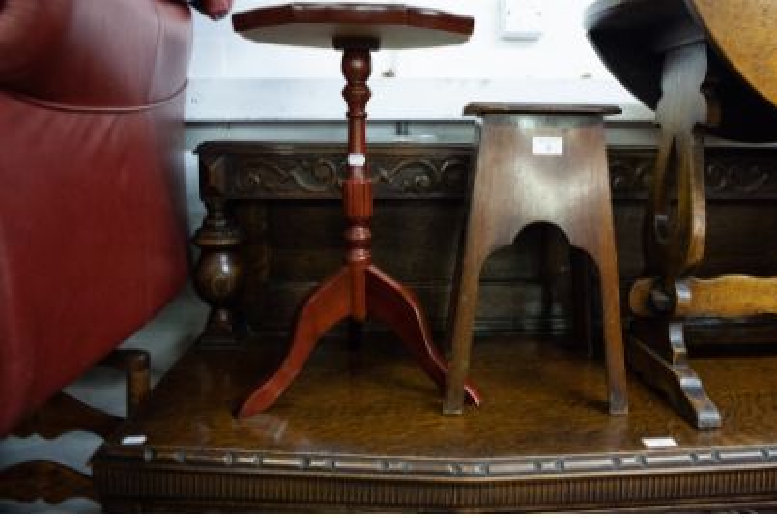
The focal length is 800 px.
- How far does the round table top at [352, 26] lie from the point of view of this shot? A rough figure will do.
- 926 mm
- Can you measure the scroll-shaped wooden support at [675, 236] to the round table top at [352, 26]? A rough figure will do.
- 495 mm
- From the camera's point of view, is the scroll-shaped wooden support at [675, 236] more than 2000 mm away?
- no
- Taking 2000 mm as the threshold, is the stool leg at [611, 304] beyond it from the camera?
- no
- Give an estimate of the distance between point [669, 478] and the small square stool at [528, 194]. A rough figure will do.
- 377 mm
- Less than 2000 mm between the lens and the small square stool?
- yes
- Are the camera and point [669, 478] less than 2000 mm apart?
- yes
